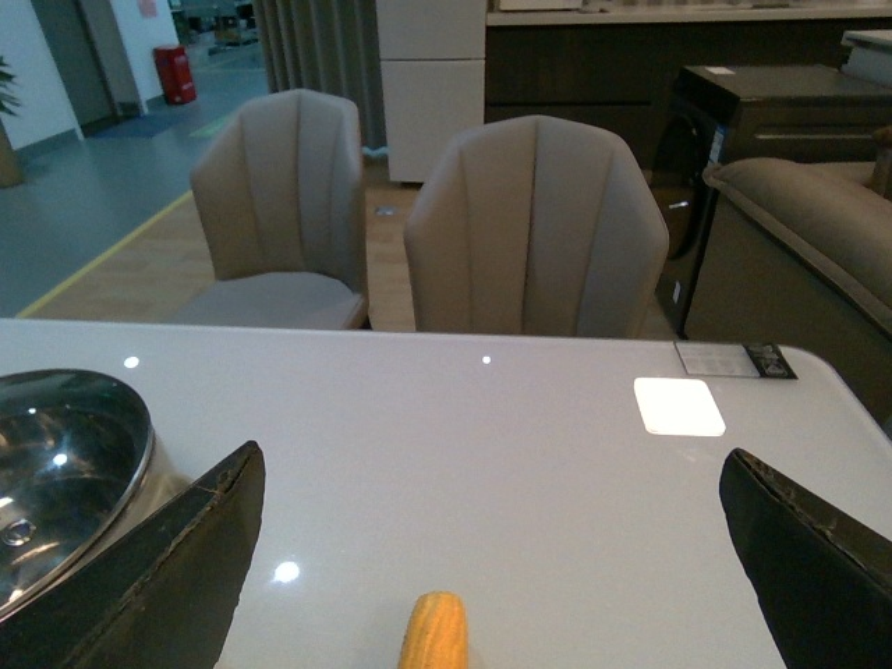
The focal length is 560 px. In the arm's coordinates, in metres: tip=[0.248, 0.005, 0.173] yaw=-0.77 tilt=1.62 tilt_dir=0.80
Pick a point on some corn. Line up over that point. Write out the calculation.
Corn: at (434, 632)
Going straight down, the gripper lands: below the image
Gap right in the image: about -0.024 m
Gap up in the image: about 0.159 m
Image right, in the arm's axes = (cos(yaw), sin(yaw)) = (cos(-0.77), sin(-0.77)) = (0.718, -0.696)
Image up, in the arm's axes = (-sin(yaw), cos(yaw)) = (0.696, 0.718)
Move = gap right * image right + gap up * image up = -0.024 * (0.718, -0.696) + 0.159 * (0.696, 0.718) = (0.093, 0.131) m
New position = tip + move = (0.248, 0.005) + (0.093, 0.131) = (0.341, 0.136) m
Length of the move = sqrt(0.093^2 + 0.131^2) = 0.161 m
Lined up already (within 0.02 m)? 0.161 >= 0.02, so no
